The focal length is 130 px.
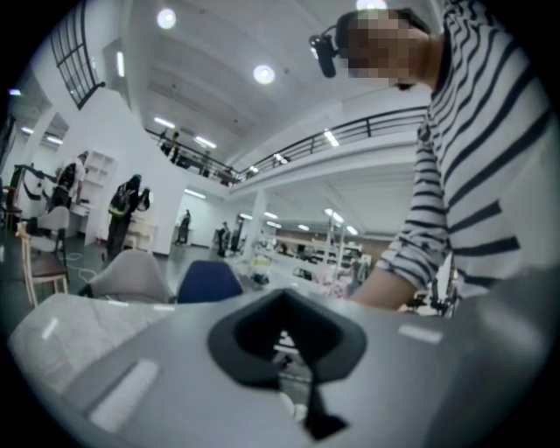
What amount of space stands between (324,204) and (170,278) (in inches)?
172.10

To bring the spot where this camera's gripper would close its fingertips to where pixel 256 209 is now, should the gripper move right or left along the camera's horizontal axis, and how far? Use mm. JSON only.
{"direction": "left", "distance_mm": 663}

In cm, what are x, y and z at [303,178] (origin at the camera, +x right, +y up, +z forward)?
(42.9, 90.1, 252.4)

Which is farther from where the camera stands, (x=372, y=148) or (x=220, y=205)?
(x=220, y=205)

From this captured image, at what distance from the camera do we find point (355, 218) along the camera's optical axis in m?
4.435

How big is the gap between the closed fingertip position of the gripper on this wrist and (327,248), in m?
1.892

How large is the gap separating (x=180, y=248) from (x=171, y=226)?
1.629 meters

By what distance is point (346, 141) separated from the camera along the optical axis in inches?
102.56

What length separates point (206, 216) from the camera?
5412 mm

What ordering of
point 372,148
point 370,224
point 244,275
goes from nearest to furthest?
point 372,148 < point 244,275 < point 370,224

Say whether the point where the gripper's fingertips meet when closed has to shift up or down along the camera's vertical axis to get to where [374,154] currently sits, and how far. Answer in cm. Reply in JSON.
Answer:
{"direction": "up", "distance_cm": 107.7}

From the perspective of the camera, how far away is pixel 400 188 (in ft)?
6.913

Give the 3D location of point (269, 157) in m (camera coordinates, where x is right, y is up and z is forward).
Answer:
(-0.420, 2.251, 4.123)

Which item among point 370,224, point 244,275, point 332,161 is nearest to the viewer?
point 332,161

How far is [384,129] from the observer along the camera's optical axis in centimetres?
168.5

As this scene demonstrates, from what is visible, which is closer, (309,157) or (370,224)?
(309,157)

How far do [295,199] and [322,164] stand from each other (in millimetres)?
2274

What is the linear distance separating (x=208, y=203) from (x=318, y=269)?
17.367 feet

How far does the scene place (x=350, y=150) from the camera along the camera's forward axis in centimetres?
176.2

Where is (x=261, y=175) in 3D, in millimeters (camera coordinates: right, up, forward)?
(-568, 1357, 3515)

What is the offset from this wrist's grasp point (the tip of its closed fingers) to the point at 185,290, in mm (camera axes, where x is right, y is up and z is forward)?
(-532, -306, 468)

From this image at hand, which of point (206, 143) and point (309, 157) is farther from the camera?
point (206, 143)

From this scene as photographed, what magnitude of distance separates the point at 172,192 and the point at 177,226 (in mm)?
2581

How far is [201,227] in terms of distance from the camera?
5285mm

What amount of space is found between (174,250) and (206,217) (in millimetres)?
2302

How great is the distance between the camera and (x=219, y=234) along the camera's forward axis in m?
5.788

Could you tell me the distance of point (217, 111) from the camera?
14.396ft
